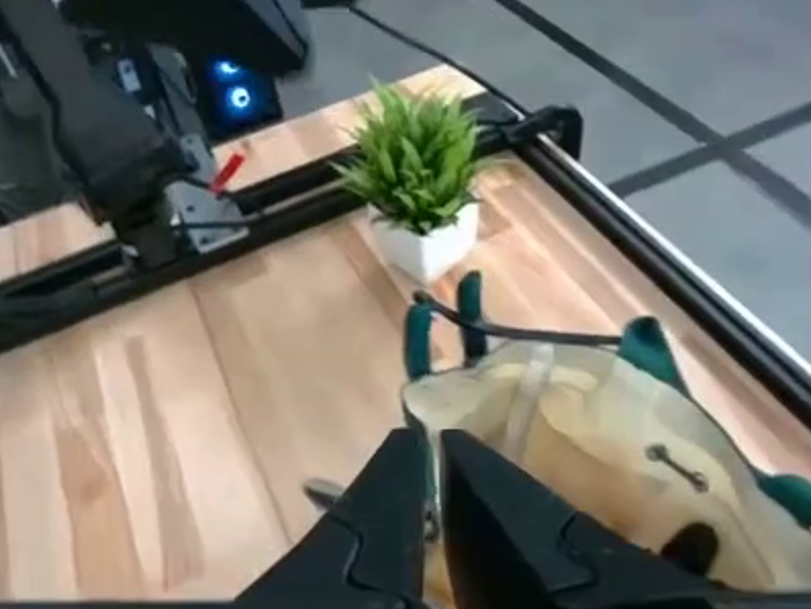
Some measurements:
check: width of the small green potted plant < 210 mm? Yes or no? Yes.
Tell which is farther away: the small green potted plant or the bag. The small green potted plant.
How much distance lies between the small green potted plant seen at (411, 172) and the bag seen at (575, 399), point to point? 214 mm.
